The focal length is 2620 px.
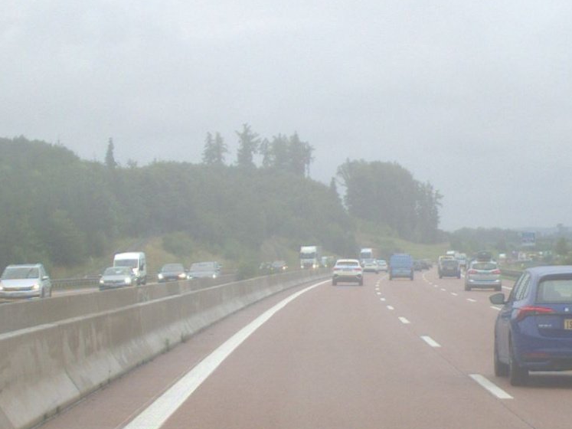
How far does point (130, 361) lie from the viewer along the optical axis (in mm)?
31990

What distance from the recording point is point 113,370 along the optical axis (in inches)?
1175

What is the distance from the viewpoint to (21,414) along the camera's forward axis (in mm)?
21371

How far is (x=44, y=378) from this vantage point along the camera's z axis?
941 inches

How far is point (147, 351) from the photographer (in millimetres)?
34598
